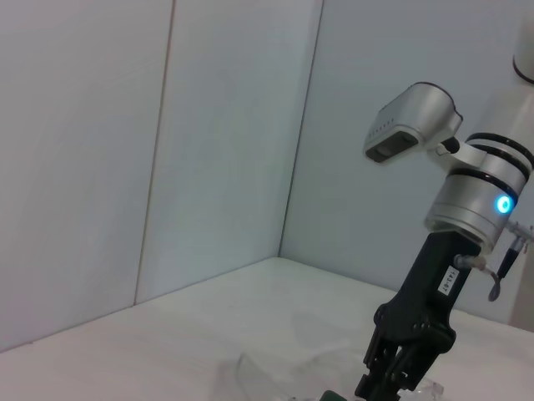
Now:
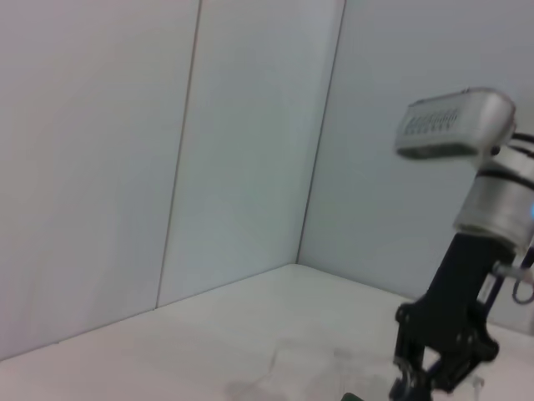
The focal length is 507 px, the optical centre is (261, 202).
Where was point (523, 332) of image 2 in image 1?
[502, 322]
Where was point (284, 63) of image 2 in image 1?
[264, 54]
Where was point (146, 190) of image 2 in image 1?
[123, 184]
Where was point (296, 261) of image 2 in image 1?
[278, 254]
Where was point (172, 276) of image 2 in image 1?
[151, 272]
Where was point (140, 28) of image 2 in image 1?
[114, 18]
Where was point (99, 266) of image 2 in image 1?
[75, 264]
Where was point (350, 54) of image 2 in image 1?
[331, 46]
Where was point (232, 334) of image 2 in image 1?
[213, 330]
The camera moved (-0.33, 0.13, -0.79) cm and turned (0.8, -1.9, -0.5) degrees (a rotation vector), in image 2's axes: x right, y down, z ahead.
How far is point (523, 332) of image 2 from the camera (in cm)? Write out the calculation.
Match in image 1: (502, 322)
Lens distortion: small
Corrected for the turn = (502, 322) rotated by (-0.8, 1.9, 0.5) degrees = (523, 334)
Shift in y = 334 − 332 = 2 px, too small to triangulate
Depth ≈ 79.6 cm
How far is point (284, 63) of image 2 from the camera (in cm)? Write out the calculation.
Match in image 1: (264, 54)
Lens distortion: small
Corrected for the turn = (264, 54) rotated by (-0.8, 1.9, 0.5) degrees = (282, 62)
Shift in x = 282 − 284 = -2 px, too small to triangulate
Depth ≈ 76.8 cm
